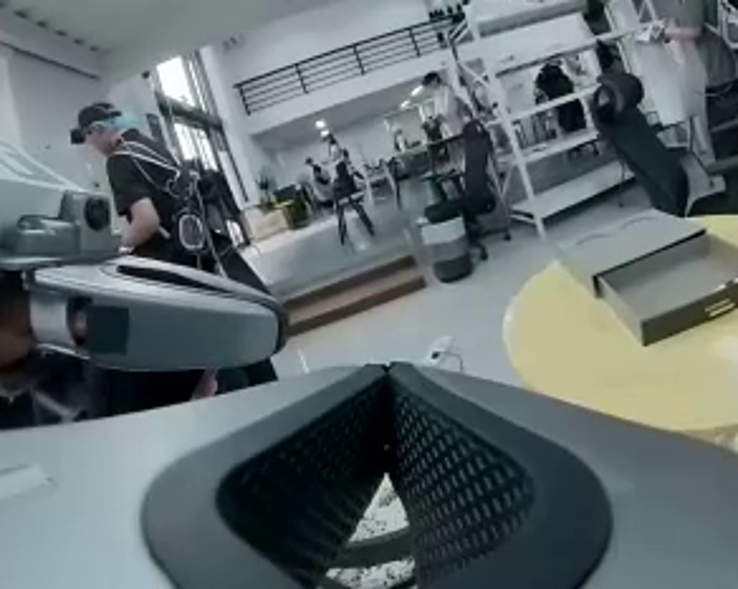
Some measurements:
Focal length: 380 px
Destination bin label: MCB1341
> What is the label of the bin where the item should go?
MCB1341
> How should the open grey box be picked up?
Gently, by its side walls
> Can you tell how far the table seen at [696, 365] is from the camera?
0.39 m
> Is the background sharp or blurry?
Somewhat blurry
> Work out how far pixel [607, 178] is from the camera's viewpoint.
2.95 m
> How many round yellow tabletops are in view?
There is one round yellow tabletop.
